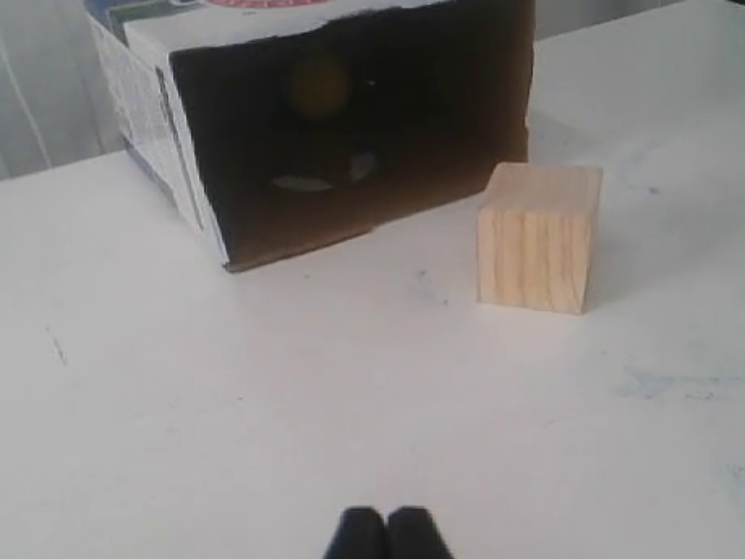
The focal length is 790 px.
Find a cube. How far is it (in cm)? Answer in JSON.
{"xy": [540, 214], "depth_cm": 41.4}
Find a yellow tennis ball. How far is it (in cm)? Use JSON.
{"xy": [319, 80], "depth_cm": 46.5}
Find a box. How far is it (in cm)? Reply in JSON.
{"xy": [417, 85], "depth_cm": 50.2}
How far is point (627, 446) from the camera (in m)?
0.358
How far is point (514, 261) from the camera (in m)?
0.431
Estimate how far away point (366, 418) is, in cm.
38.1
